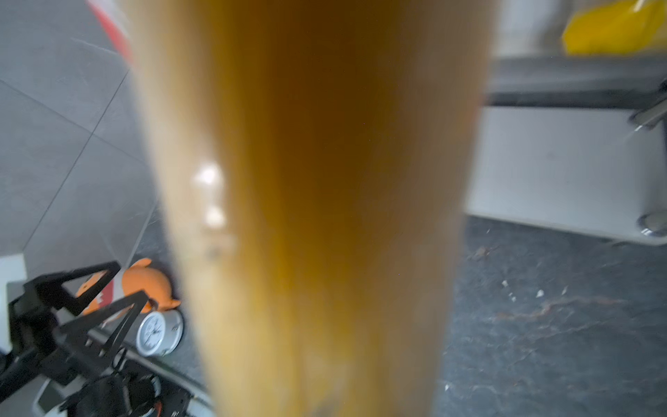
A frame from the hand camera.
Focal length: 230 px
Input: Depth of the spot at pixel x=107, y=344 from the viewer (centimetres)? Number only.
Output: 26.1
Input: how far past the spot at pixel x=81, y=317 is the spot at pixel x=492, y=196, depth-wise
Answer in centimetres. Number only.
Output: 14.2
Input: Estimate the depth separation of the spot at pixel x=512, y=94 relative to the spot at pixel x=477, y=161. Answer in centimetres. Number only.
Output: 9.9
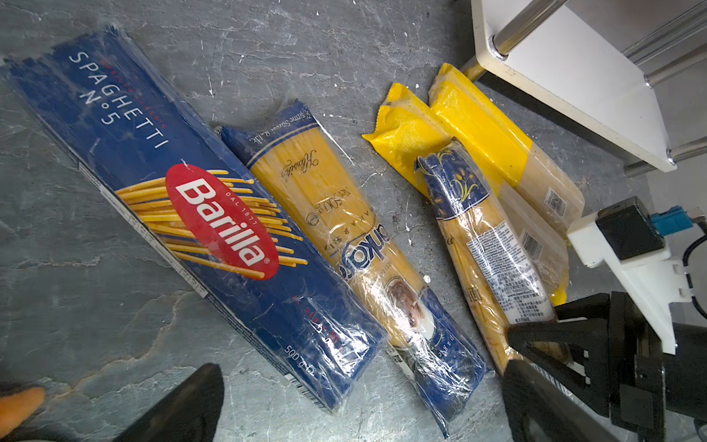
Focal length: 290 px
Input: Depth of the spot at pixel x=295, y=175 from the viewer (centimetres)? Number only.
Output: 21.8
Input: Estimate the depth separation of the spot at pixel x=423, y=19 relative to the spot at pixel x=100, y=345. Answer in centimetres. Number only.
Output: 20.5
